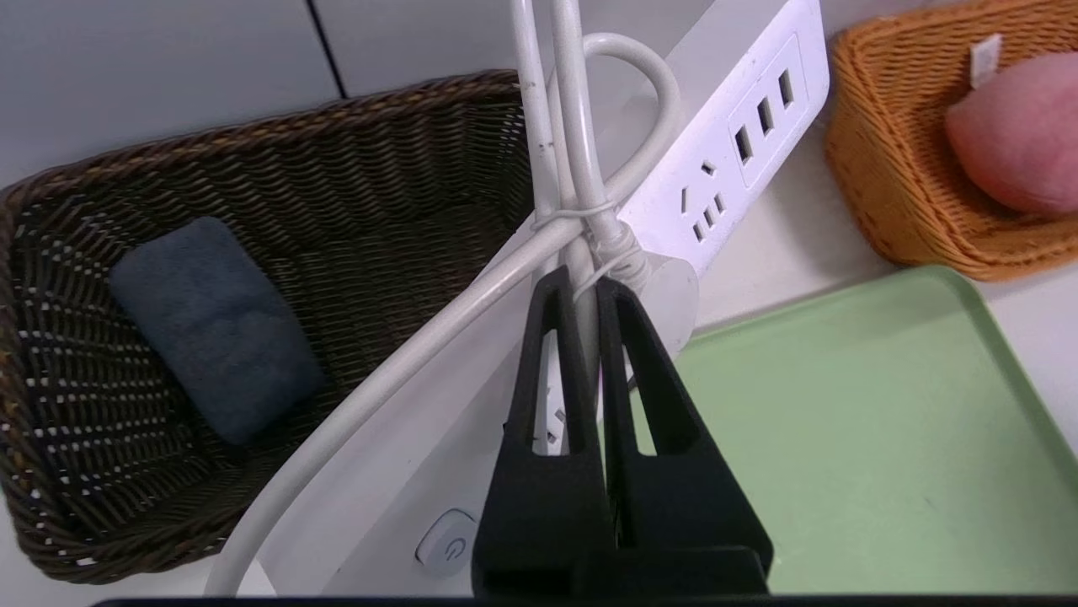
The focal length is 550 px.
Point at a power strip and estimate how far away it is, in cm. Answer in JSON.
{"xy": [733, 143], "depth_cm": 20.6}
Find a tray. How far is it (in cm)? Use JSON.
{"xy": [883, 438], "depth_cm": 37.6}
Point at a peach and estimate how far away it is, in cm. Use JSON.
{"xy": [1019, 134], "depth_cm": 40.4}
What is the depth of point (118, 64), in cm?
23.8
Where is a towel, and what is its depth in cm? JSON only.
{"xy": [215, 324], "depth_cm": 28.9}
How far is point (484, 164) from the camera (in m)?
0.36
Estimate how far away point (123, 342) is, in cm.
29.9
